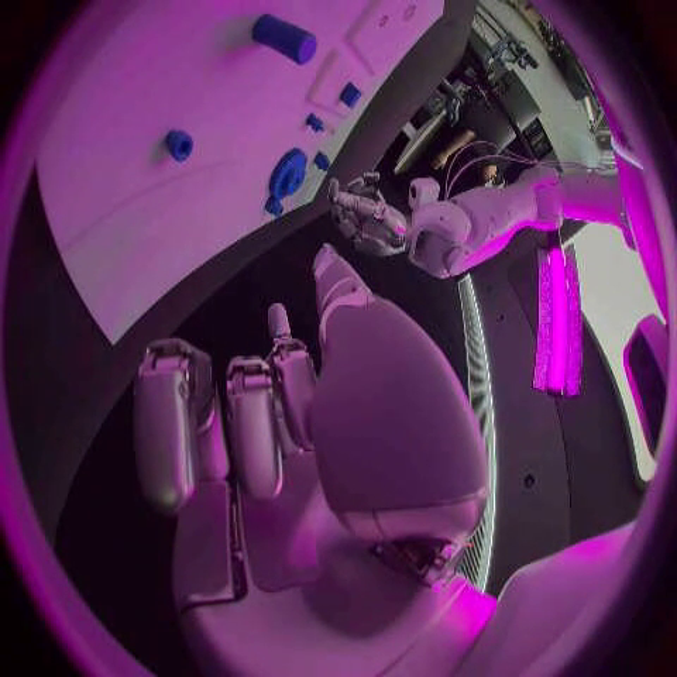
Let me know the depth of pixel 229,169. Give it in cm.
12.9

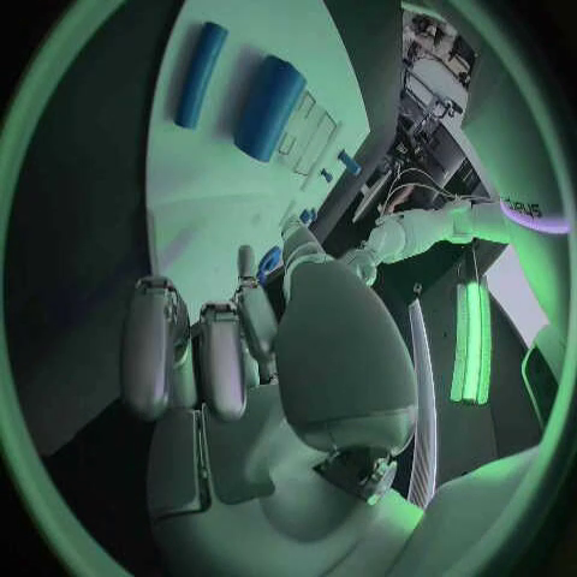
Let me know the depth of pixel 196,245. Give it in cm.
15.5

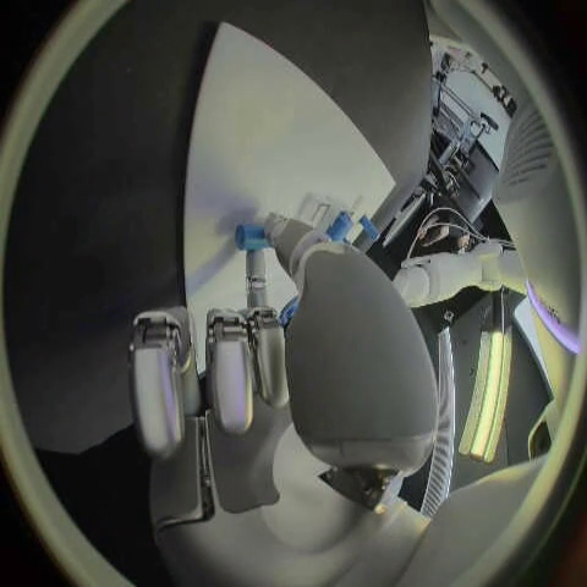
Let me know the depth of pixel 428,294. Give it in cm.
36.5

